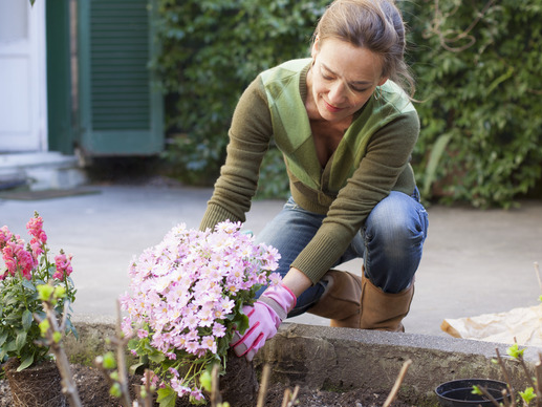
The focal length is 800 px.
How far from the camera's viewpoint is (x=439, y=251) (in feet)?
16.3

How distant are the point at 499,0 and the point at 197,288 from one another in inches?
210

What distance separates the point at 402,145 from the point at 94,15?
596 centimetres

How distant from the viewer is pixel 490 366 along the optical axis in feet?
6.86

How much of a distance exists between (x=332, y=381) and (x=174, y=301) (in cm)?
69

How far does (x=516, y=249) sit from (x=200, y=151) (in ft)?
11.8

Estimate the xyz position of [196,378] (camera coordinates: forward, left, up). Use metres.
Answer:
(1.85, 0.17, -0.41)

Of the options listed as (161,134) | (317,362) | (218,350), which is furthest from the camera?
(161,134)

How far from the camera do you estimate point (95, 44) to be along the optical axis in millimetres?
7672

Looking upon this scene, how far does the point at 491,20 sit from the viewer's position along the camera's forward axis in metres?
6.30

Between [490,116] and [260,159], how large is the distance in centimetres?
445

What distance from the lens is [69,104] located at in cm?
791

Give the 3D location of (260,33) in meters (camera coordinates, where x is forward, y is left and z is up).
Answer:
(7.11, 0.09, 1.52)

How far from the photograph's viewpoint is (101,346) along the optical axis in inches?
91.6

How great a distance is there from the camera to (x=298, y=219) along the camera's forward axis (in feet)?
8.78

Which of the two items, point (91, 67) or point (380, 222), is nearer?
point (380, 222)

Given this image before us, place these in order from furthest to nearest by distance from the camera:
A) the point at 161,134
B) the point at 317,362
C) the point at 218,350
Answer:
the point at 161,134
the point at 317,362
the point at 218,350

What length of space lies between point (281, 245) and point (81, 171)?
5773mm

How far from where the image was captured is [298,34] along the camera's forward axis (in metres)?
7.06

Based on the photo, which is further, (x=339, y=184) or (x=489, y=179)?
(x=489, y=179)

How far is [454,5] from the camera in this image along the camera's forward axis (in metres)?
6.36

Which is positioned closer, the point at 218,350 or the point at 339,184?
the point at 218,350

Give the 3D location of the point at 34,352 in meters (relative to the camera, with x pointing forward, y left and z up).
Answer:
(2.01, 0.61, -0.38)
